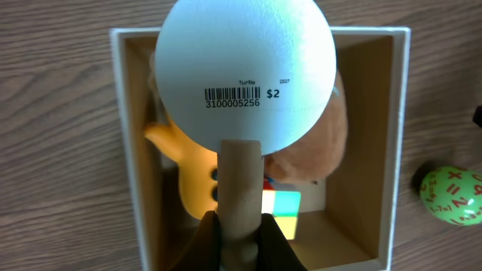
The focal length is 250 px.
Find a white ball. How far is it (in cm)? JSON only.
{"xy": [245, 71], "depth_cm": 7.1}
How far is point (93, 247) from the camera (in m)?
0.26
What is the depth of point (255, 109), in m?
0.07
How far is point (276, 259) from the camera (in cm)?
6.0
